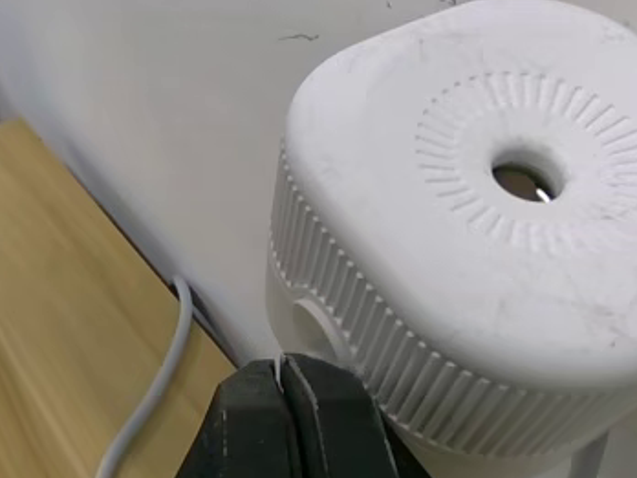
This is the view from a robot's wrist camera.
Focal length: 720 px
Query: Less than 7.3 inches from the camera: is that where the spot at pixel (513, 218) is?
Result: Yep.
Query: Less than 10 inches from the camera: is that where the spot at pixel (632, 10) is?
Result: Yep.
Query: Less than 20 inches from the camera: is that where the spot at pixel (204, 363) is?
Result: Yep.
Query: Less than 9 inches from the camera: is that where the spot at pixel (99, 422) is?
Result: Nope.
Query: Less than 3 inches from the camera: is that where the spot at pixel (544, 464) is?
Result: Nope.
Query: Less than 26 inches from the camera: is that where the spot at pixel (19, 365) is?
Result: Yep.
